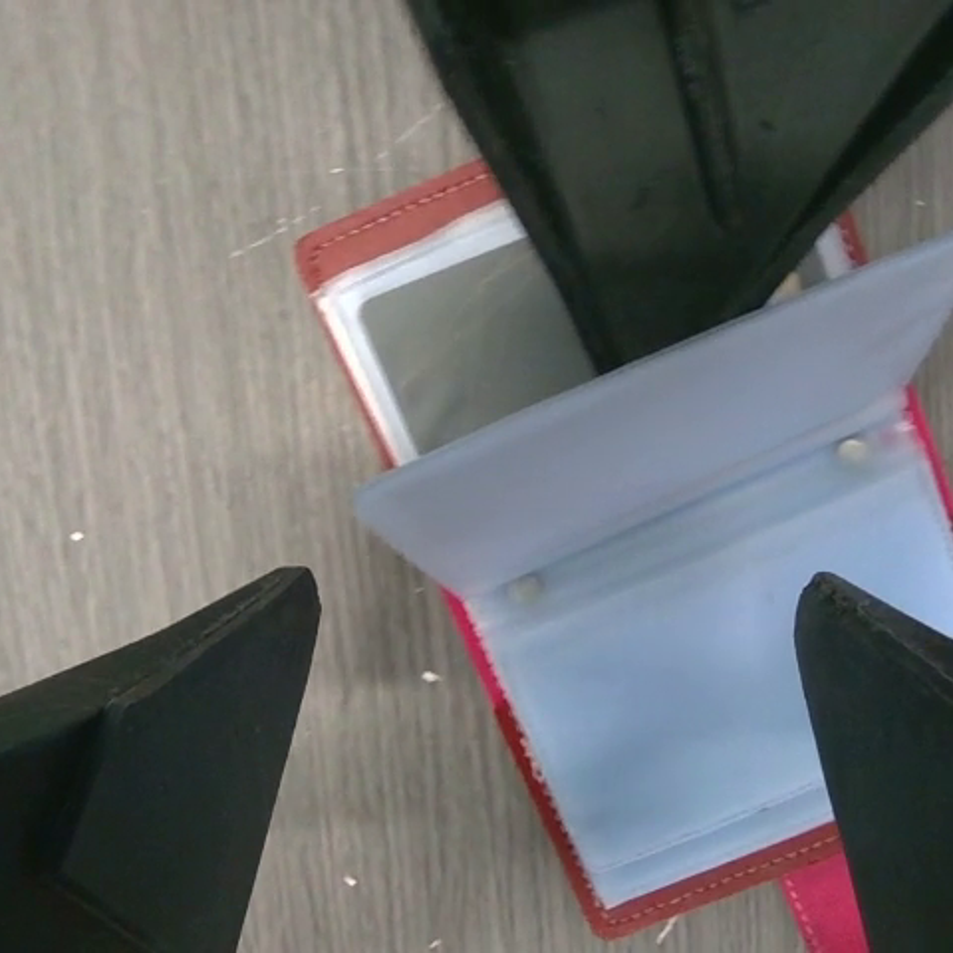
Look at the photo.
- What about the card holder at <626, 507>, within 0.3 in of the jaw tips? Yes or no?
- No.
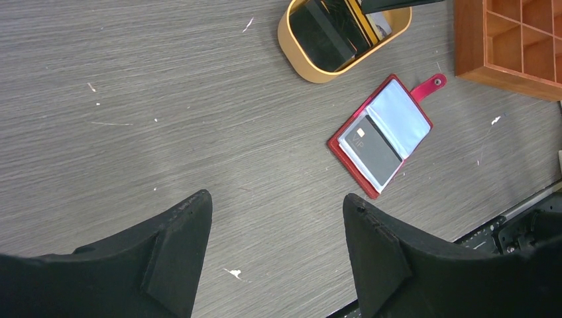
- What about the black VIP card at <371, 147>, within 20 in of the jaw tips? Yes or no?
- Yes.
